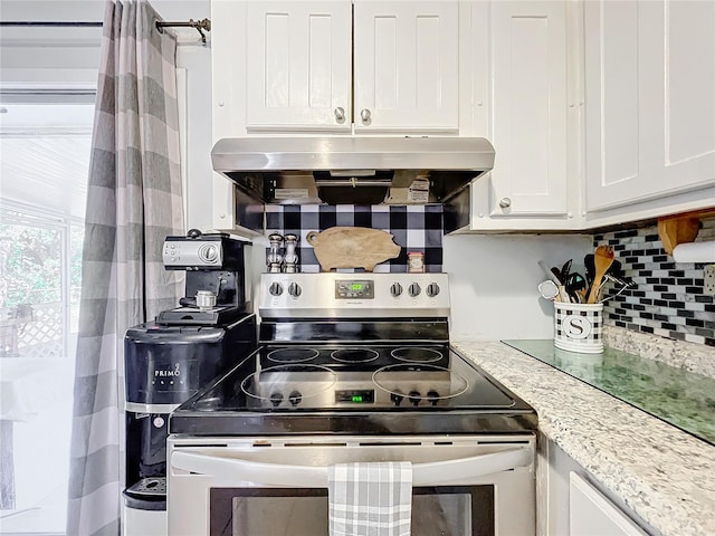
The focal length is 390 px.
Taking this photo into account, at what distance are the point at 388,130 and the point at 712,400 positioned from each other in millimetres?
1049

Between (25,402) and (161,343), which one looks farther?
(25,402)

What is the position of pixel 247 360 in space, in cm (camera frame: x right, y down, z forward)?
(-35, 30, 125)

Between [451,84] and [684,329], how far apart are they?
1.00 metres

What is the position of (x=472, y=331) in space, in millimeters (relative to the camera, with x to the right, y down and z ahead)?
(450, 248, 1532)

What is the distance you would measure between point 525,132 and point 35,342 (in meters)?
1.91

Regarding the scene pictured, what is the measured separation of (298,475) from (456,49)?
1.24 metres

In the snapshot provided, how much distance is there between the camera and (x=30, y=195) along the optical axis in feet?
4.92

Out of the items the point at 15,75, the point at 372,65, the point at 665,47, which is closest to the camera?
the point at 665,47

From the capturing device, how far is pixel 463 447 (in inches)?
31.9

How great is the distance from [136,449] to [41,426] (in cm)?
77

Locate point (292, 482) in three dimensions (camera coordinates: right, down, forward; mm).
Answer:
(-130, 429, 778)

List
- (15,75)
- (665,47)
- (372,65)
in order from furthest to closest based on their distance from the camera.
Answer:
1. (15,75)
2. (372,65)
3. (665,47)

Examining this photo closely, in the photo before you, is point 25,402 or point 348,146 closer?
point 348,146

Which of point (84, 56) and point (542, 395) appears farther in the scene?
point (84, 56)

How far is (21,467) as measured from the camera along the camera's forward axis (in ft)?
4.90

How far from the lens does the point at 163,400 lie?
1.00 meters

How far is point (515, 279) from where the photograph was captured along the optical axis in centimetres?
154

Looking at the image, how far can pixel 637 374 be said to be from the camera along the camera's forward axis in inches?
41.4

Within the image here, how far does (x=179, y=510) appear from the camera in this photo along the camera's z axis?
0.81 m

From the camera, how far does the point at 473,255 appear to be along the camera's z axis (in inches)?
60.4

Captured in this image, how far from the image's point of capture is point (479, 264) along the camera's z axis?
5.03 ft

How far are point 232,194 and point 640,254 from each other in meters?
1.35
